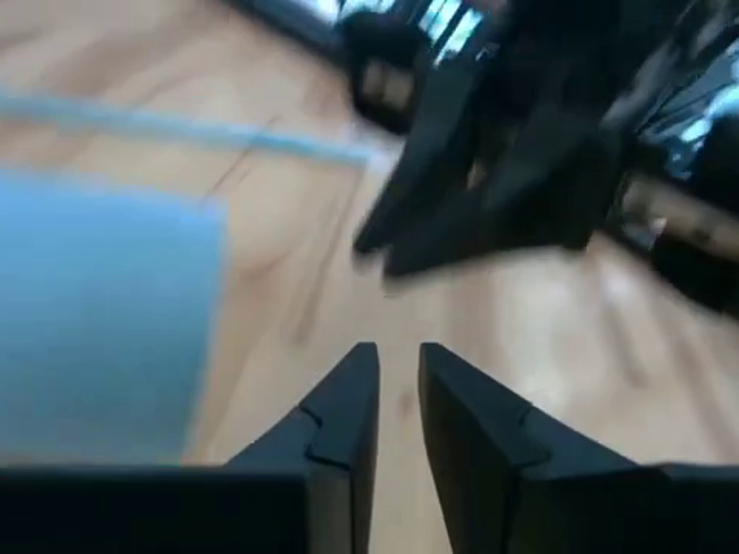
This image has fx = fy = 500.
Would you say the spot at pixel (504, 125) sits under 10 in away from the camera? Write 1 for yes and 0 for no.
1
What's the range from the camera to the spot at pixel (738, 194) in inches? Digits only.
5.7
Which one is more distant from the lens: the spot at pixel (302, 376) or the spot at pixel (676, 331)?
spot at pixel (676, 331)
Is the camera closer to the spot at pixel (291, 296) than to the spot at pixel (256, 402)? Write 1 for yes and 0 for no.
0
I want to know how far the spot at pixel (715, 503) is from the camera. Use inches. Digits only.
1.4
